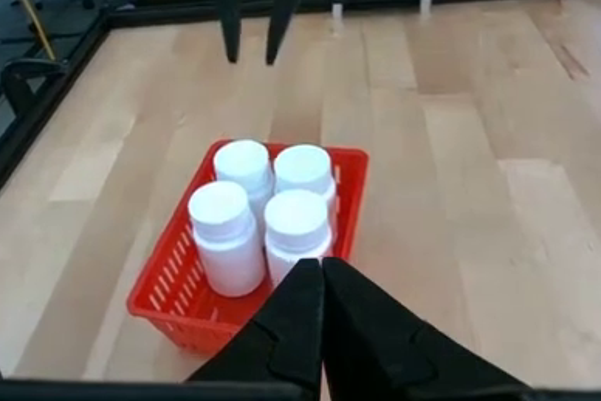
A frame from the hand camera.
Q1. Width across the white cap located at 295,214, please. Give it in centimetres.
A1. approximately 3.5 cm

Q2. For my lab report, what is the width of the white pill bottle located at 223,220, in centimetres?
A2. approximately 3.8 cm

